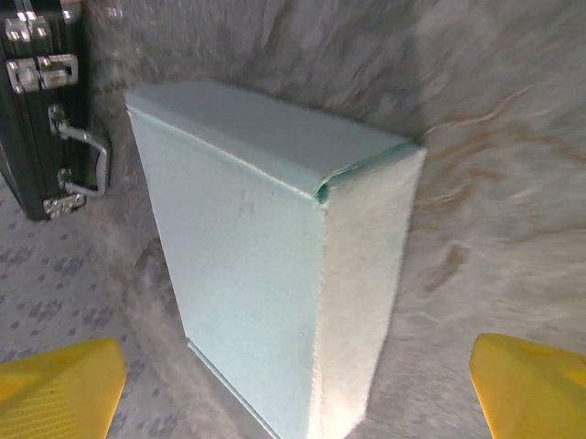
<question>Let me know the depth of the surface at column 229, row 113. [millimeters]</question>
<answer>~120 mm</answer>
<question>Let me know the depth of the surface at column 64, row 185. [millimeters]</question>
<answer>~357 mm</answer>
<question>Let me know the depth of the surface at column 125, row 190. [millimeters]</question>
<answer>~324 mm</answer>
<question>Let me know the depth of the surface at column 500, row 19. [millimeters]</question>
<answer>~79 mm</answer>
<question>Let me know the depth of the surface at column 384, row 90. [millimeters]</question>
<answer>~105 mm</answer>
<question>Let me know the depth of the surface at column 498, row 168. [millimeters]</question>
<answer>~91 mm</answer>
